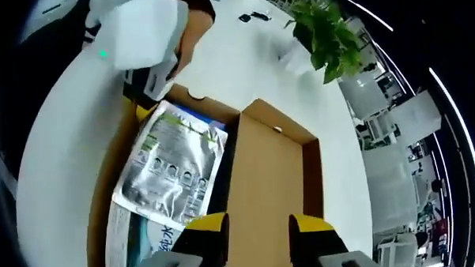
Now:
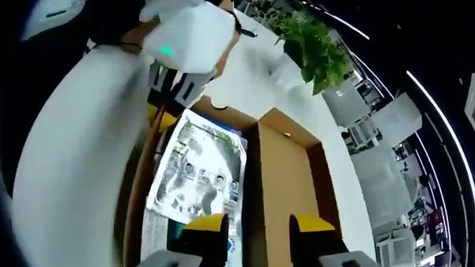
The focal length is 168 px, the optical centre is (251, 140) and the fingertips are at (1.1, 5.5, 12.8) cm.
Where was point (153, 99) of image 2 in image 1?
[127, 92]
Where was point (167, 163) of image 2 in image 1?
[136, 158]
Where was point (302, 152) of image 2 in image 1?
[296, 148]
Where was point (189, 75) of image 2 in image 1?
[153, 70]
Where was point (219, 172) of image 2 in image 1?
[187, 168]
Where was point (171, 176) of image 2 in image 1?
[138, 171]
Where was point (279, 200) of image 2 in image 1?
[254, 200]
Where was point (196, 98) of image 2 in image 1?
[163, 90]
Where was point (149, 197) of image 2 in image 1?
[115, 191]
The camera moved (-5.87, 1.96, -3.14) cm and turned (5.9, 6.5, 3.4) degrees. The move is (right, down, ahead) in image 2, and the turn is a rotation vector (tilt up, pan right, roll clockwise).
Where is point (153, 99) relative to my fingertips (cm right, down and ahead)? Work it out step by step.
Same point in image 1: (127, 92)
Lens distortion: too large to triangulate
Estimated depth: about 19.4 cm
Right of the camera: about -13.3 cm
Down from the camera: about -5.6 cm
From the fingertips = (right, down, depth) - fingertips = (-13.3, -5.6, 19.4) - (1.1, 5.5, 12.8) = (-14.4, -11.1, 6.6) cm
Would the fingertips close on that exact spot? no
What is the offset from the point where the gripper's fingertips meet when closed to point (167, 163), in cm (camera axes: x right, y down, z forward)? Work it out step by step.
Same point in image 1: (136, 158)
Lens distortion: too large to triangulate
Estimated depth: about 18.1 cm
Right of the camera: about -10.0 cm
Down from the camera: about 2.8 cm
From the fingertips = (right, down, depth) - fingertips = (-10.0, 2.8, 18.1) - (1.1, 5.5, 12.8) = (-11.1, -2.7, 5.3) cm
Would the fingertips close on that exact spot? no
